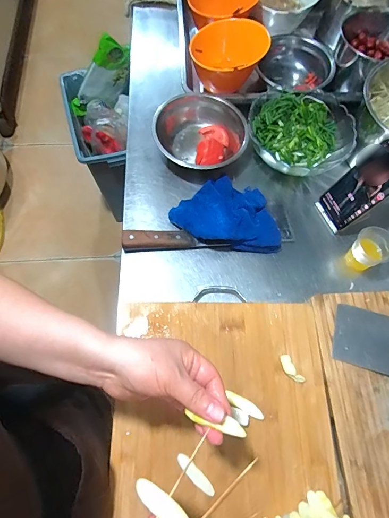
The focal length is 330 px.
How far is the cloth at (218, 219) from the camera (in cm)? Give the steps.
Edges: (168, 212), (281, 241)
Real size ≈ 19.7 cm
Size in the image = √((281 - 168)² + (241 - 212)²) = 117 px
Depth = focal length × real size / size in the image = 330 × 19.7 / 117 = 55.6 cm
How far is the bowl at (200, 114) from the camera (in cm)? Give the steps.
Edges: (152, 131), (248, 131)
Real size ≈ 17.7 cm
Size in the image = 248 - 152 = 96 px
Depth = focal length × real size / size in the image = 330 × 17.7 / 96 = 60.8 cm
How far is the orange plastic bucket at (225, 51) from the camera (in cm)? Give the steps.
Edges: (188, 48), (269, 48)
Real size ≈ 15.9 cm
Size in the image = 269 - 188 = 81 px
Depth = focal length × real size / size in the image = 330 × 15.9 / 81 = 64.8 cm
